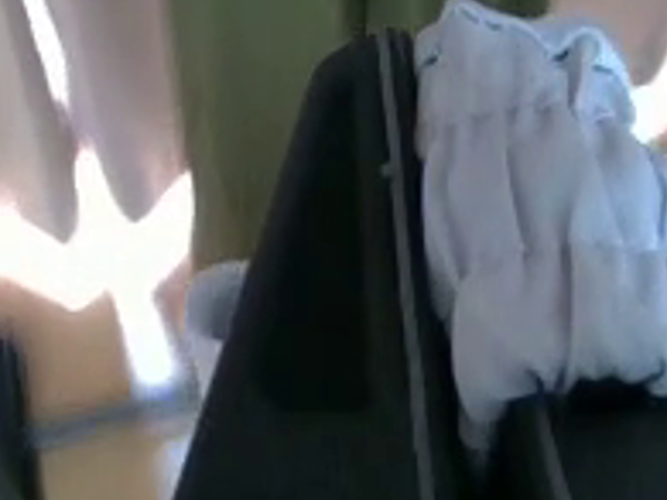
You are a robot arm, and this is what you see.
Prompt: Calculate the distance from the point at (x=141, y=378) to the point at (x=49, y=268). (in inches) Answer in a sentence.
Response: The real-world distance between the point at (x=141, y=378) and the point at (x=49, y=268) is approximately 5.7 in.

Prompt: Estimate the distance between the camera and the point at (x=138, y=361). (in inches) Answer in a sentence.
Response: Measured from the camera, the point at (x=138, y=361) is 40.1 in away.

Prompt: Depth estimate for the point at (x=35, y=258), please. (in inches) Answer in a sentence.
Response: Looking through the camera, the point at (x=35, y=258) is about 41.6 in away.

Prompt: From the camera, how far is the point at (x=111, y=118)? (in inches) Answer in a sentence.
Response: From the viewpoint of this photo, the point at (x=111, y=118) is 37.2 in away.

Prompt: Range to the point at (x=111, y=97)? (in inches) Answer in a sentence.
Response: The z-distance from the camera to the point at (x=111, y=97) is 36.6 in.

